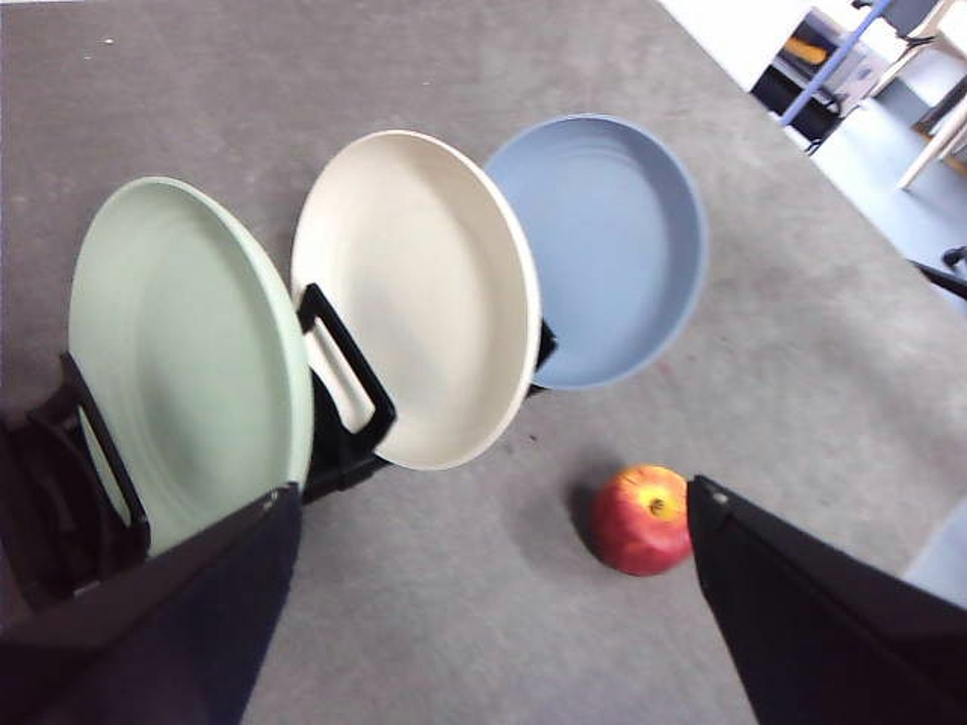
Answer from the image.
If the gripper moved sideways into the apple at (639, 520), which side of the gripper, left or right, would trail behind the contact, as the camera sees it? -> Left.
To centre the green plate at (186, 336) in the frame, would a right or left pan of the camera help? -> Left.
